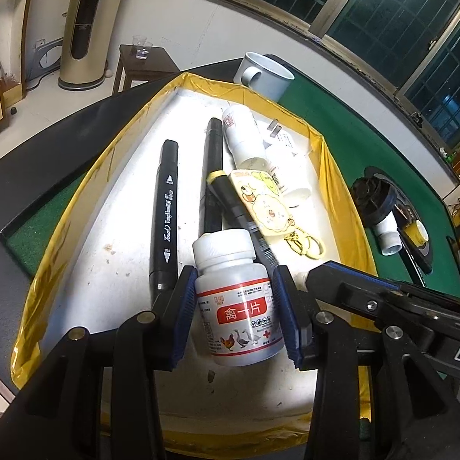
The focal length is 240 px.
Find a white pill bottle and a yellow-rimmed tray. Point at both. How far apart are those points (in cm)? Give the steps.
White pill bottle: at (236, 297), depth ≈ 9.3 cm
Yellow-rimmed tray: at (93, 173), depth ≈ 9.9 cm
Difference across the image ≈ 8.6 cm
Depth difference = 9.9 - 9.3 = 0.6 cm
Total distance = √(difference across the image² + depth difference²) = √(8.6² + 0.6²) = 8.6 cm
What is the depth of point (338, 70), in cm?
107.3
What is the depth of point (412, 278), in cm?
25.7
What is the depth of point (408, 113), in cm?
108.9
